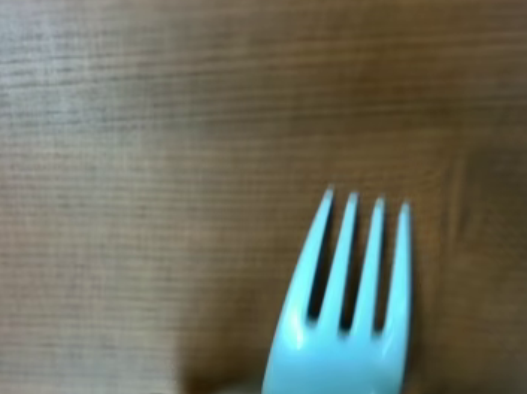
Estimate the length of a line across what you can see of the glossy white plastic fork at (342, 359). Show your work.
Actual size ≈ 2.5 cm
Edges: (273, 343), (401, 373)
Size in pixels = √((401 - 273)² + (373 - 343)²) = 131 px
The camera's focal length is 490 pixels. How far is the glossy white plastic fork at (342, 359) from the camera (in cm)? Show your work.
Distance = focal length × actual size / size in pixels = 490 × 2.5 / 131 = 9.4 cm
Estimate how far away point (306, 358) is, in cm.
9.1
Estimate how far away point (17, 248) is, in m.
0.098
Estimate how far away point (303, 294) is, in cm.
9.3
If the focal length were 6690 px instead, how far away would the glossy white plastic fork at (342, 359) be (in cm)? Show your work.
Distance = focal length × actual size / size in pixels = 6690 × 2.5 / 131 = 127.7 cm
